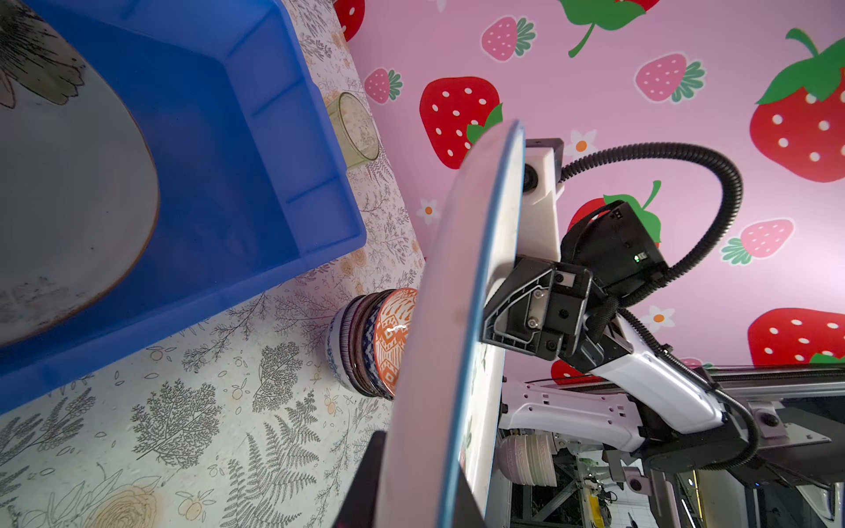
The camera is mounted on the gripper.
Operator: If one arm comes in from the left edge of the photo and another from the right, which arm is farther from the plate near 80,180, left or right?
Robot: right
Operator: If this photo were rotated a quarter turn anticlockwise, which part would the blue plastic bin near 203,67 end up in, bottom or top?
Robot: bottom
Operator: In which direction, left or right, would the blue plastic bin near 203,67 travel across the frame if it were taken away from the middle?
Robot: left
